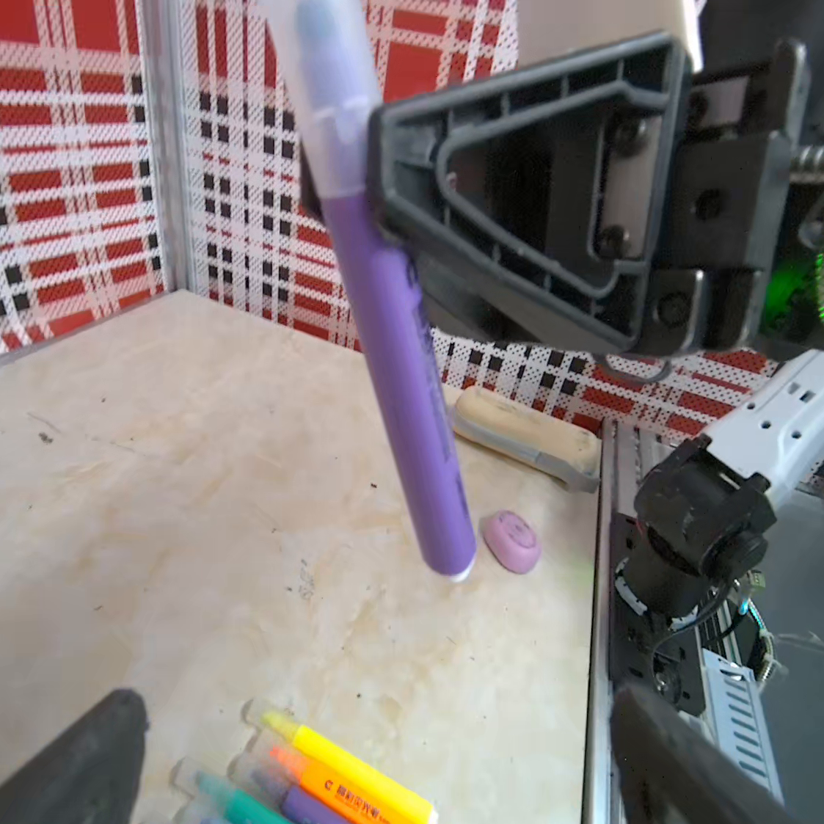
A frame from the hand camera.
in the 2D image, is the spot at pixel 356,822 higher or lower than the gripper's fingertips lower
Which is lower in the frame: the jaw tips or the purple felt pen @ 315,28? the jaw tips
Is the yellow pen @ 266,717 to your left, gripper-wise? yep
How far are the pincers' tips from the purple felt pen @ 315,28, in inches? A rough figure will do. 4
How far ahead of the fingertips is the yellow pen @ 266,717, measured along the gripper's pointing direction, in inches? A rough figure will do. 6
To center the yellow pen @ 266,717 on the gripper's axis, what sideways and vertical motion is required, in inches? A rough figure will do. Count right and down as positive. [-3, 9]
